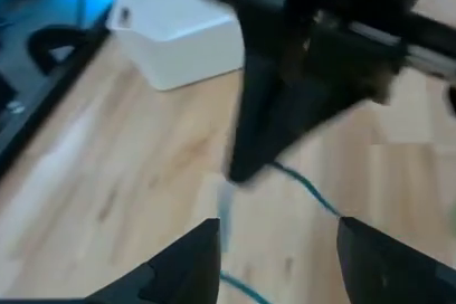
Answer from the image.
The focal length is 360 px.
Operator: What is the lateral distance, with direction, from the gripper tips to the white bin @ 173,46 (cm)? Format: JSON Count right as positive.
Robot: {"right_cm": -9}
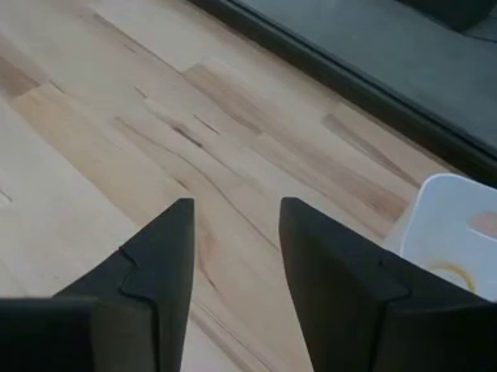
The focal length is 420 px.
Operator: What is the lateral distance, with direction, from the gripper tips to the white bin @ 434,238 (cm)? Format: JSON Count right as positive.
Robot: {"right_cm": 13}
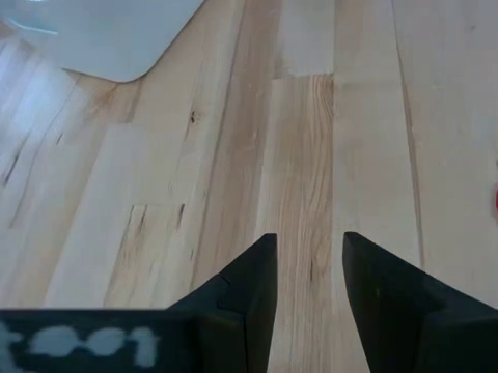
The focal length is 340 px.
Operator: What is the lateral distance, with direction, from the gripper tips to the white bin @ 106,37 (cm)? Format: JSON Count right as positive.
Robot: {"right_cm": -14}
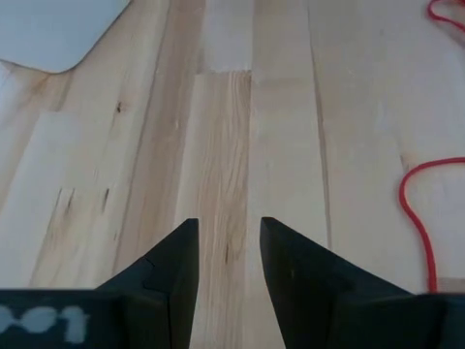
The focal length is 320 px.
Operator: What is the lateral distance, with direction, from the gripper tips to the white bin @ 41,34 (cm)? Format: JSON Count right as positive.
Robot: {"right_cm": -14}
